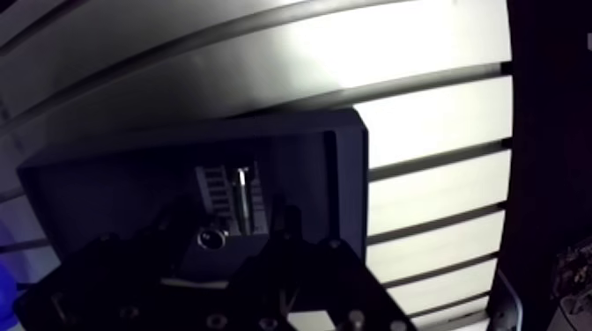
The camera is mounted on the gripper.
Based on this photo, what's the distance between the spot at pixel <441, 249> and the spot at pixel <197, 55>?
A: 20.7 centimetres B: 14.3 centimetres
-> A
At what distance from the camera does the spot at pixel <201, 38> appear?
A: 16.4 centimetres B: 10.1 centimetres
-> A
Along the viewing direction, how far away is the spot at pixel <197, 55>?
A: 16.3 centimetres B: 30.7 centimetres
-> A
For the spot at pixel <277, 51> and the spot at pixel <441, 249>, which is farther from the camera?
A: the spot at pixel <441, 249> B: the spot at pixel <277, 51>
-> A
